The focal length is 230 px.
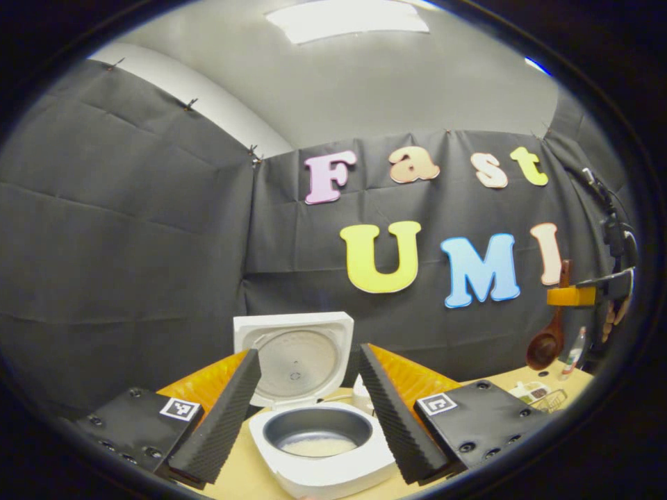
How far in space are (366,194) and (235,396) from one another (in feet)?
3.48

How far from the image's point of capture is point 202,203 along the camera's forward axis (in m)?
0.89

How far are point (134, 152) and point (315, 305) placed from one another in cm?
106.7

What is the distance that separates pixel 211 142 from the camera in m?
0.94

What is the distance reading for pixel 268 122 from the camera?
265.8 cm

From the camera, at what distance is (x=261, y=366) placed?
366mm

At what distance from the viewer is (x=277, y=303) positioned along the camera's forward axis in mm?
1025

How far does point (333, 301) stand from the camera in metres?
0.95

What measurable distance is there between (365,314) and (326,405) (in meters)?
0.51

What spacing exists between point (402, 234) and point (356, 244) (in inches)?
8.41

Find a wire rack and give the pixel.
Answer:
(545, 400)

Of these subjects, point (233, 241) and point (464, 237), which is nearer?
point (464, 237)

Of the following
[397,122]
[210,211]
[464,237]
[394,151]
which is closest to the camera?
[464,237]

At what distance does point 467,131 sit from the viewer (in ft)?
3.05

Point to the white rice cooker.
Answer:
(322, 472)

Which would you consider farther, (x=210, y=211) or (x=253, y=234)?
(x=253, y=234)

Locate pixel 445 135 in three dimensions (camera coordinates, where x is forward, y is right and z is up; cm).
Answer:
(97.5, 65.2, 72.1)

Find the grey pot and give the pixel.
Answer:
[318,425]

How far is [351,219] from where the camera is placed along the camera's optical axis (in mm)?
1032

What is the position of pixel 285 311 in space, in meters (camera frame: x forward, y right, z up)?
(1.003, -0.225, -0.335)

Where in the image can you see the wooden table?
[246,472]
